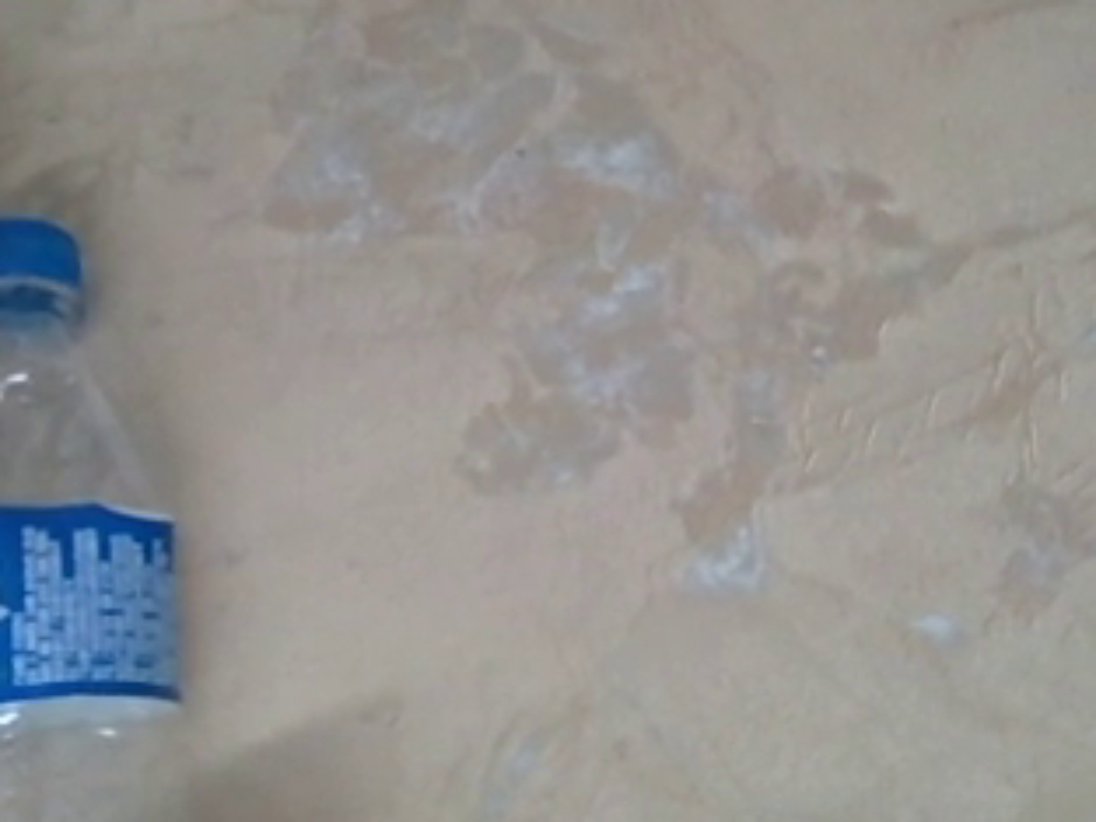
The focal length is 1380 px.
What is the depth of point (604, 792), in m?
0.303
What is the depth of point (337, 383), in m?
0.336
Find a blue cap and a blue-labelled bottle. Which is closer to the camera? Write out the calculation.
Blue cap: at (26, 257), depth ≈ 32.2 cm
Blue-labelled bottle: at (33, 778), depth ≈ 27.0 cm
Depths: 27.0 < 32.2
Closer to the camera: blue-labelled bottle
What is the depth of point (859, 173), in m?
0.344
